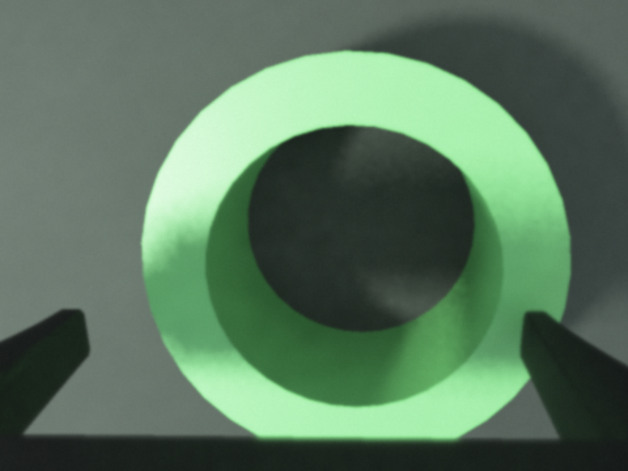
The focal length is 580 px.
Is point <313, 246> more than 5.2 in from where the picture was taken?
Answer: yes
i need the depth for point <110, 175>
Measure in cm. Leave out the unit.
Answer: 19.9
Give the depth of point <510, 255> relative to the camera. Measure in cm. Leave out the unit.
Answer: 14.1
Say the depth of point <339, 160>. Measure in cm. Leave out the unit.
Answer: 18.8
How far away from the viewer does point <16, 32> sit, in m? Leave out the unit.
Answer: 0.190
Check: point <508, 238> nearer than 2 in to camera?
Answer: no
